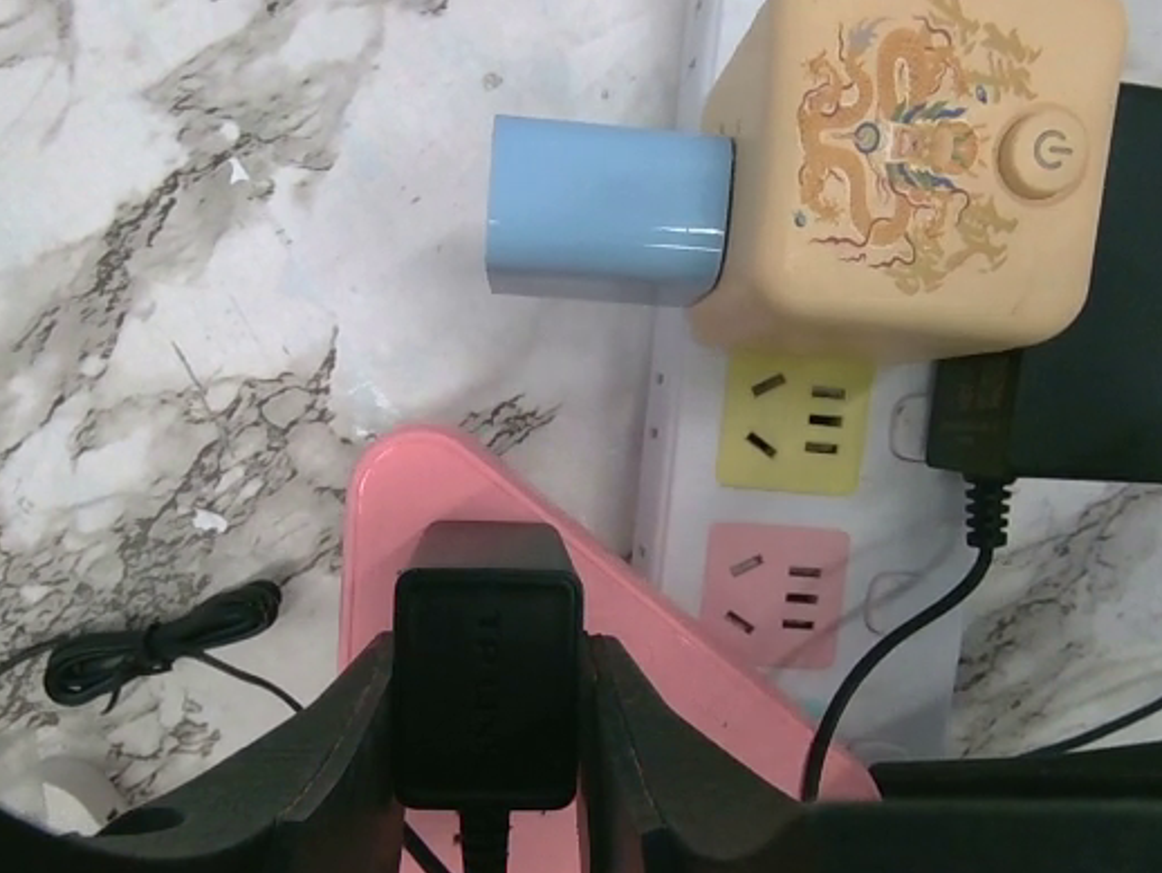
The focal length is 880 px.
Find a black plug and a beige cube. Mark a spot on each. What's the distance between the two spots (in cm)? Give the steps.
Black plug: at (485, 667), depth ~ 12.6 cm
Beige cube: at (911, 162), depth ~ 13.6 cm
Gap in the image plane ~ 10.1 cm
Depth gap = 13.6 - 12.6 = 1.0 cm
Distance = sqrt(gap in the image plane**2 + depth gap**2) = sqrt(10.1**2 + 1.0**2) = 10.1 cm
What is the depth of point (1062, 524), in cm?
24.0
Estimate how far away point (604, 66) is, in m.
0.214
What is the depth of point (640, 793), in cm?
8.3
